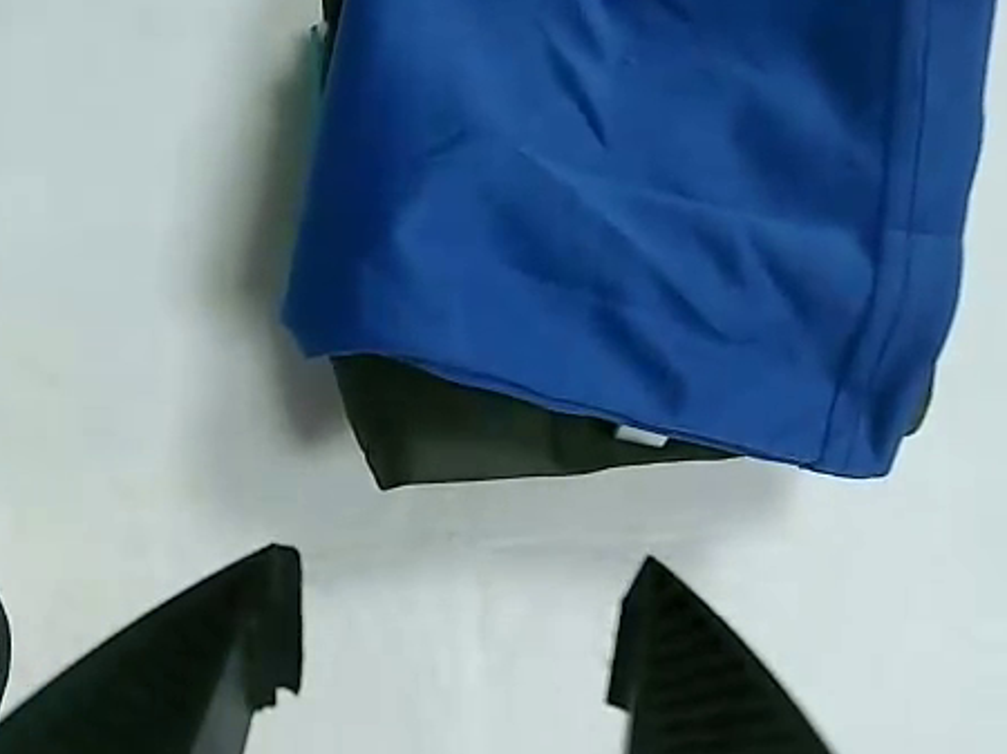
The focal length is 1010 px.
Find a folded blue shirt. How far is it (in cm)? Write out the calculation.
Pixel: (625, 168)
Edge pixels: (306, 194), (966, 214)
Apparent size = sqrt((966 - 306)**2 + (214 - 194)**2) = 660 px
Real size ~ 16.4 cm
Distance from the camera = focal length * real size / apparent size = 1010 * 16.4 / 660 = 25.1 cm
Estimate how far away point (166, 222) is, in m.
0.326
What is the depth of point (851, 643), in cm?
31.6
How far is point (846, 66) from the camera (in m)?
0.257
